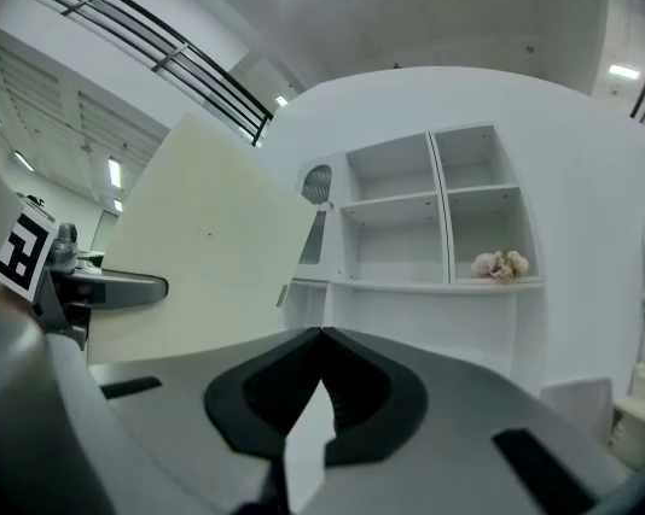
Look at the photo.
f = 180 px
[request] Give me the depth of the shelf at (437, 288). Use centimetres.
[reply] Looks like 48.4 cm.
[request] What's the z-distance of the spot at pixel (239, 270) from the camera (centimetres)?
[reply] Maybe 20.6 cm.
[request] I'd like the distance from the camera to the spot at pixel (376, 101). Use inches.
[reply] 44.0 in.
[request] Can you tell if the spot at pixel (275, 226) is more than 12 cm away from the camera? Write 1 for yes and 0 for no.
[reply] 1
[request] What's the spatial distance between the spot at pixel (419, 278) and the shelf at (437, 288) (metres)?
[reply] Around 0.246 m.
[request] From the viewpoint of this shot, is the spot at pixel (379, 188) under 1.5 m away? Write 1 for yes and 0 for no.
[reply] 1
